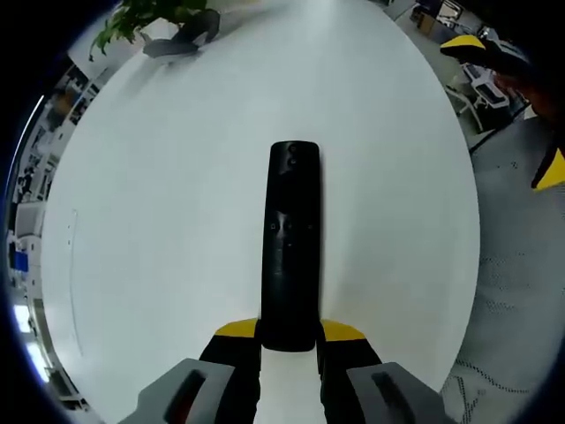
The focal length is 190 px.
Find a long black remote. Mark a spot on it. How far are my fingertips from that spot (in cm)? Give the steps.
Where the fingertips would meet: at (288, 299), depth ≈ 12.4 cm
Long black remote: at (289, 322), depth ≈ 10.6 cm
Forward = object depth - fingertip depth = 10.6 - 12.4 = -1.8 cm
Right of the fingertips ≈ 0.1 cm
Down from the fingertips ≈ 0.9 cm
Total distance = √(forward² + right² + down²) = √((-1.8)² + 0.1² + 0.9²) = 2.0 cm
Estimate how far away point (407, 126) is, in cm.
14.9
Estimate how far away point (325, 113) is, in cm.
15.3
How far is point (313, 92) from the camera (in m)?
0.16
